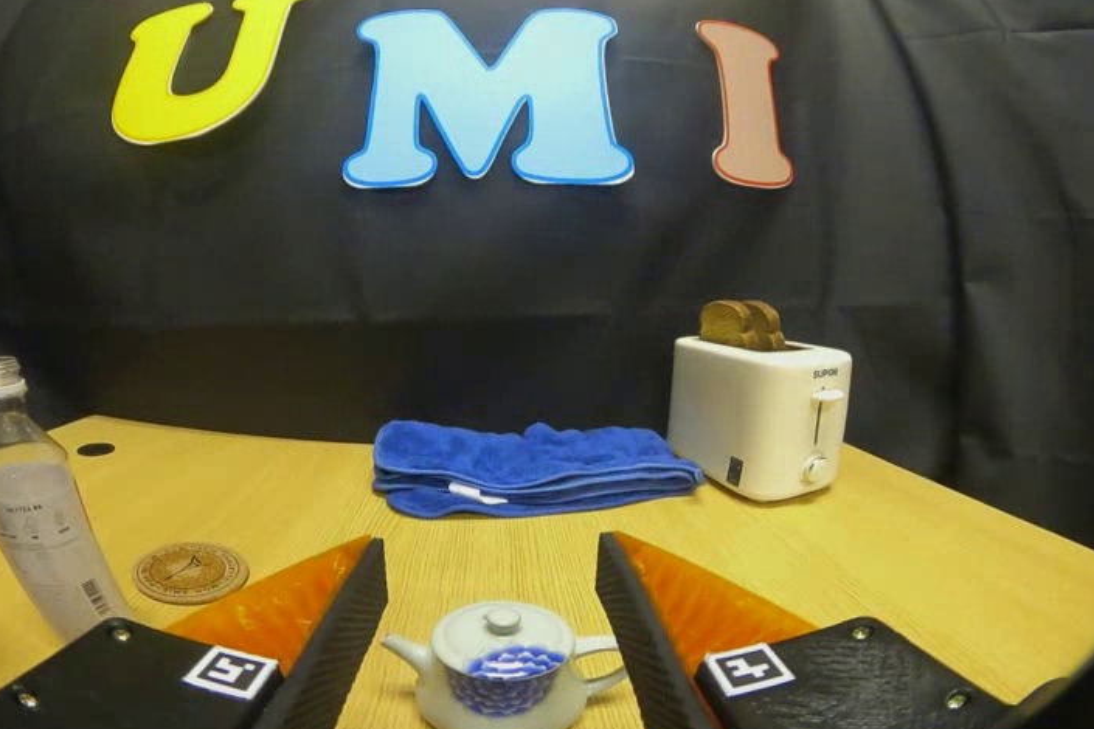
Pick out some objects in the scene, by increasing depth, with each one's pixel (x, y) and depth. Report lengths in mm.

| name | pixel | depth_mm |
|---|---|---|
| round brown coaster | [190, 573] | 277 |
| white toaster | [764, 425] | 412 |
| blue towel | [424, 470] | 472 |
| colourful letter | [553, 65] | 592 |
| colourful letter | [748, 154] | 630 |

